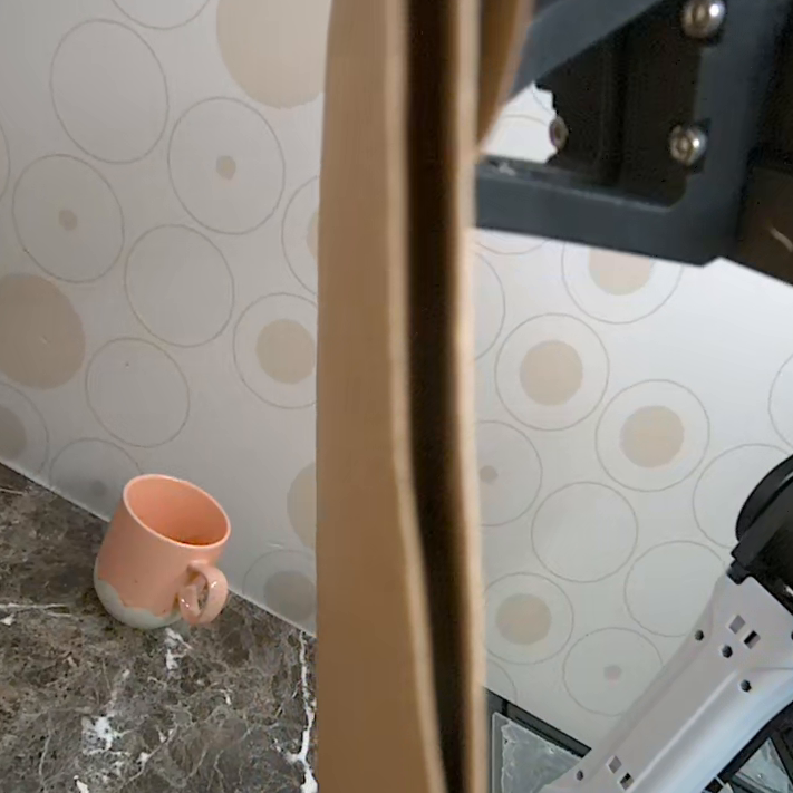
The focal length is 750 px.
- Would a 2 inches gap between the fingers be wide enough for the pink mug?
A. No B. Yes
- A. No
- State which way the pink mug must move sideways for it to be horizontally centred in the photo.
A. left B. right
- B. right
